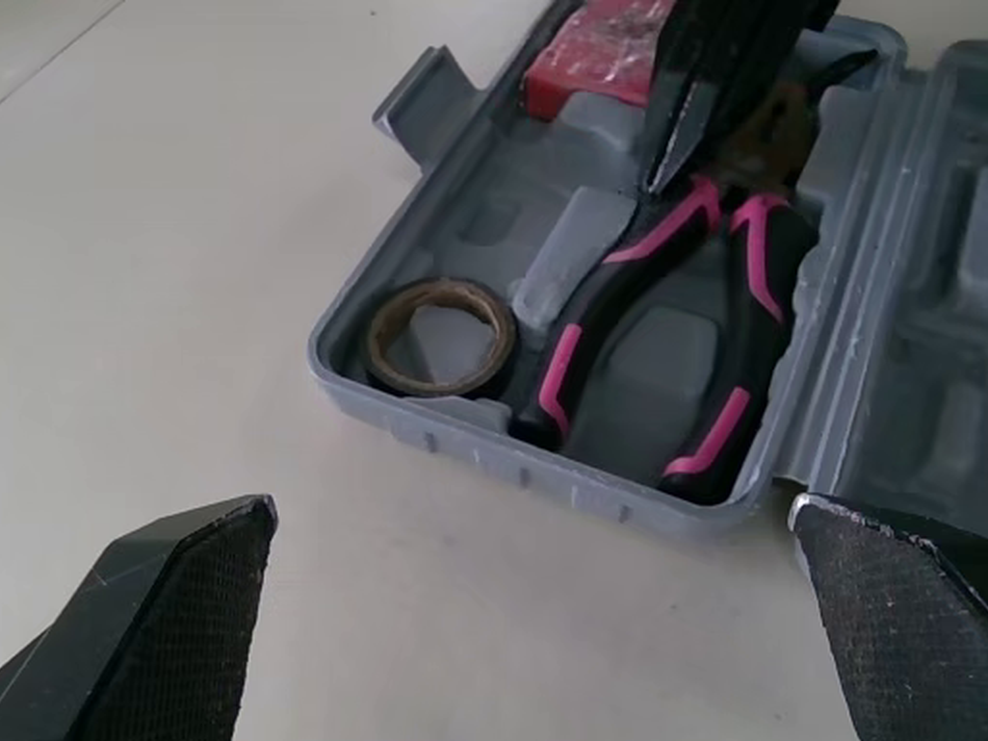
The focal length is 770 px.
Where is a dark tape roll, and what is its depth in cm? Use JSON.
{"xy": [467, 297], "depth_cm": 21.2}
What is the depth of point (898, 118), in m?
0.23
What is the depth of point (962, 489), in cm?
17.8
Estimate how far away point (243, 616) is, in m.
0.09
